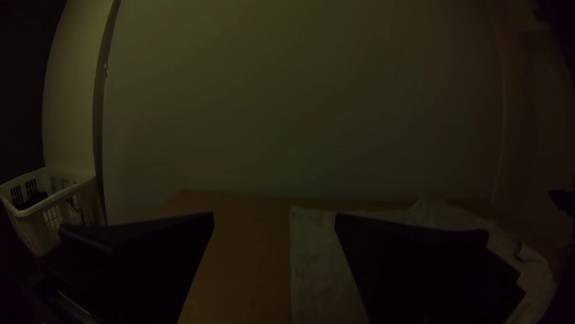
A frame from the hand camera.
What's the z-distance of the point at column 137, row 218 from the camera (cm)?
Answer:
60.9
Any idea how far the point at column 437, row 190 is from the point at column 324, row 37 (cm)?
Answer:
67.4
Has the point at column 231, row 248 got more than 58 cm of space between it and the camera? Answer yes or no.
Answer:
no
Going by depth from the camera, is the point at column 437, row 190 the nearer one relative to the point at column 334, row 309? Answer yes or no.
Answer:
no
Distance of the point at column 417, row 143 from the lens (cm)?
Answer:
56.2
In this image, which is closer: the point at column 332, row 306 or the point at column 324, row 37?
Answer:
point at column 332, row 306
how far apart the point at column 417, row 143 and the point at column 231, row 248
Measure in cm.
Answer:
62.8
